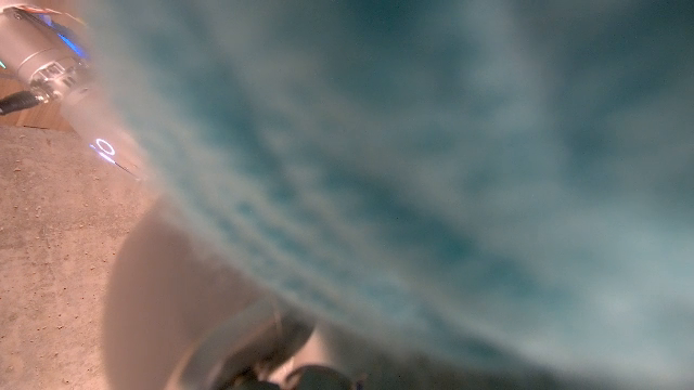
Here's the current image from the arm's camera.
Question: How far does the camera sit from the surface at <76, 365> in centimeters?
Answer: 66.2 centimeters

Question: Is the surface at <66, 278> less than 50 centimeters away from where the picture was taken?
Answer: no

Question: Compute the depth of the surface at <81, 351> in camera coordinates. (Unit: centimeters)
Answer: 67.5 centimeters

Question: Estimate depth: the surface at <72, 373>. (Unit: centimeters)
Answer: 65.3 centimeters

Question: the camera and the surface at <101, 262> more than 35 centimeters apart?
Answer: yes

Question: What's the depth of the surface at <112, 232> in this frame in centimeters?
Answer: 76.7 centimeters

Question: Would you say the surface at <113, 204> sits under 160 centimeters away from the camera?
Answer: yes

